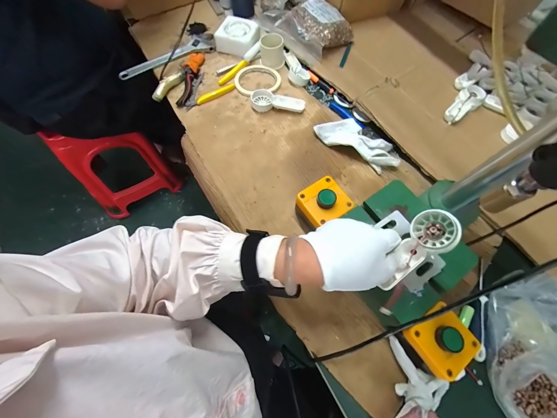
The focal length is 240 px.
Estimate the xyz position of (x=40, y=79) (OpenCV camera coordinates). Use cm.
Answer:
(-57.3, -31.1, 58.6)

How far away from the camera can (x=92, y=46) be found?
26.99 inches

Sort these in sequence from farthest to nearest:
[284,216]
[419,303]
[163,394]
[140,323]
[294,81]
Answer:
[294,81] → [284,216] → [419,303] → [140,323] → [163,394]

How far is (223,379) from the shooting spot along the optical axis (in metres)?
0.289

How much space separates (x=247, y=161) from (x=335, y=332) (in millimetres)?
325

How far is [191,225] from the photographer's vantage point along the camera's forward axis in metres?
0.299

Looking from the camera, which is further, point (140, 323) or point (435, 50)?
point (435, 50)

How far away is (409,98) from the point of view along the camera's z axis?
0.533 metres

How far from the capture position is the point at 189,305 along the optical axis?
0.901ft

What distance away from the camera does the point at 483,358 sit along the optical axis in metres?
0.332

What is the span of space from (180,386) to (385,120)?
0.535 meters

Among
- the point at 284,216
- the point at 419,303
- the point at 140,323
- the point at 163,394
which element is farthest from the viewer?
the point at 284,216

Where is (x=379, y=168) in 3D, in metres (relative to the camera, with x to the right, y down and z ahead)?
(0.194, -0.077, 0.466)

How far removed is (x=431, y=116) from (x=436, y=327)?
16.64 inches

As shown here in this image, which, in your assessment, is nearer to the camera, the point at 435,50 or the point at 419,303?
the point at 419,303

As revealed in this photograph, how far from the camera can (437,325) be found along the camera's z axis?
1.015ft

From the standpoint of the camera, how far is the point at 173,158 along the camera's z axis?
1132 mm

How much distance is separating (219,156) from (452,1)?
747 millimetres

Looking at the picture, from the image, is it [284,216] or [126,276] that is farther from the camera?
[284,216]

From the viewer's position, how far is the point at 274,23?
57.9 cm

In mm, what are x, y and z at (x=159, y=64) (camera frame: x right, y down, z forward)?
(-269, -328, 552)

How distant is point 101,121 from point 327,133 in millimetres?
664

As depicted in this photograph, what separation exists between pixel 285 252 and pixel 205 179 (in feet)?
0.917
